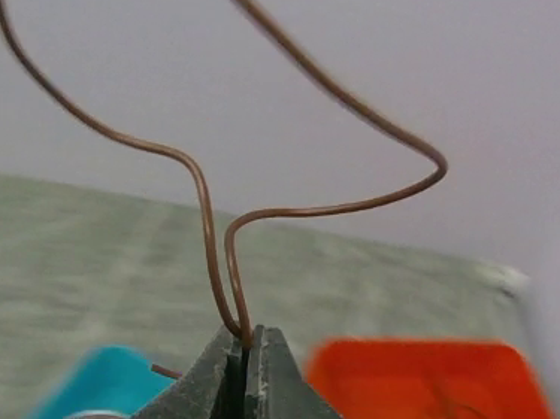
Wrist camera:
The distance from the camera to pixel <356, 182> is 60.3 centimetres.
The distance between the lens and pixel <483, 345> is 51.8 centimetres.
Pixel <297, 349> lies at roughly 53.2 centimetres from the camera.
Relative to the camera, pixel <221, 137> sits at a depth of 56.9 centimetres.
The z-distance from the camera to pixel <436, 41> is 50.7 centimetres.
